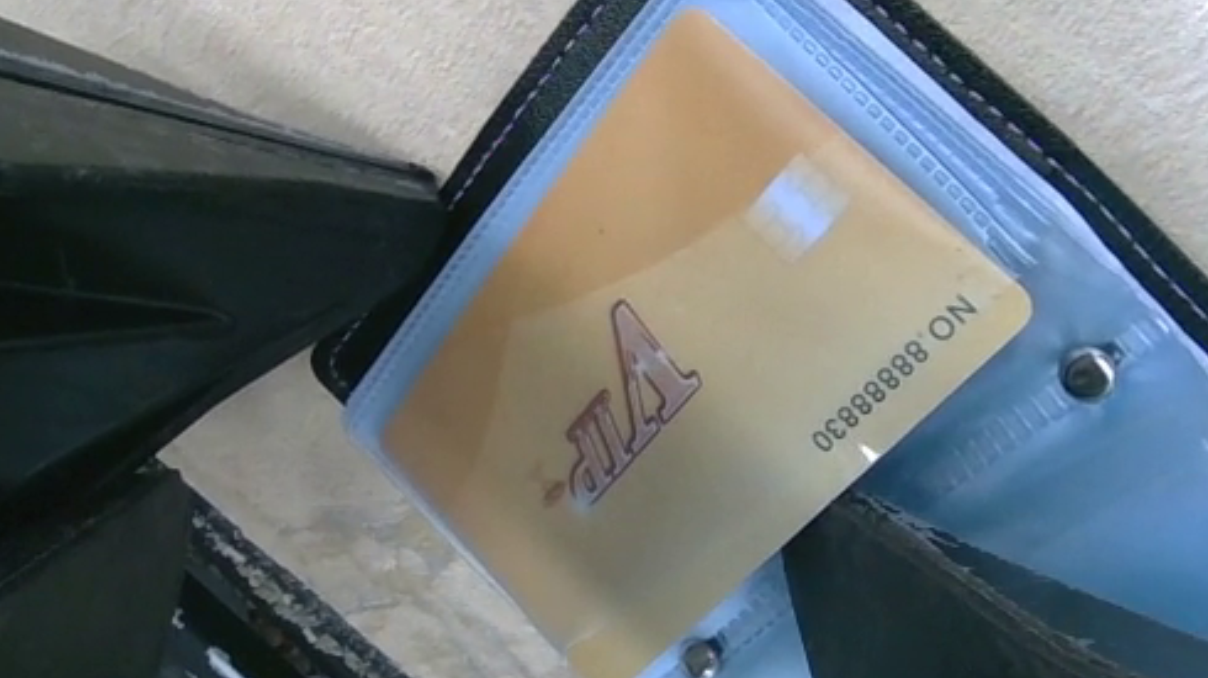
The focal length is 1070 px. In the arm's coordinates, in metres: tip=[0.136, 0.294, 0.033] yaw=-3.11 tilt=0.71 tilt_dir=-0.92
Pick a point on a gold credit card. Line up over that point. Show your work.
Gold credit card: pixel (733, 309)
Spot straight below the gripper: (506, 473)
Offset right in the image ≈ 0.033 m
Offset up in the image ≈ 0.030 m
Image right, in the arm's axes = (cos(yaw), sin(yaw)) = (cos(-3.11), sin(-3.11)) = (-1.000, -0.032)
Image up, in the arm's axes = (-sin(yaw), cos(yaw)) = (0.032, -1.000)
Move = offset right × image right + offset up × image up = 0.033 × (-1.000, -0.032) + 0.030 × (0.032, -1.000) = (-0.032, -0.031) m
Target = tip + move = (0.136, 0.294) + (-0.032, -0.031) = (0.104, 0.263) m
Length of the move = √((-0.032)² + (-0.031)²) = 0.045 m
Lined up to begin with (within 0.02 m)? 0.045 ≥ 0.02, so no
